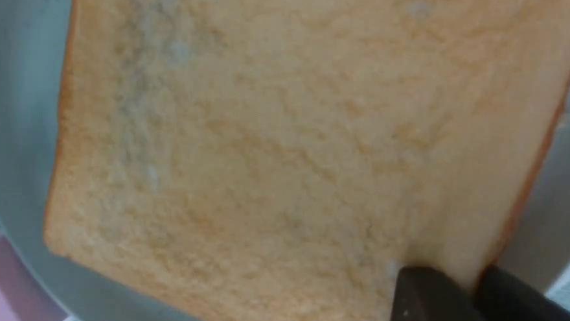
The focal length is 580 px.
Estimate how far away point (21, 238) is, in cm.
18.6
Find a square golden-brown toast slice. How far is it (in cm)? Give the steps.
Position in the image: (271, 140)
Edge pixels: (59, 105), (536, 164)
Apparent span = √((536 - 59)² + (164 - 105)²) = 481 px
Physical span ≈ 10.2 cm
Distance from the camera = focal length · physical span / apparent span = 580 · 10.2 / 481 = 12.3 cm
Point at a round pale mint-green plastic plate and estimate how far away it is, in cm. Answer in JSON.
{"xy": [6, 120], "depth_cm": 19.2}
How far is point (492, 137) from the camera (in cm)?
10.3
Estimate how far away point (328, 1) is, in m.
0.112
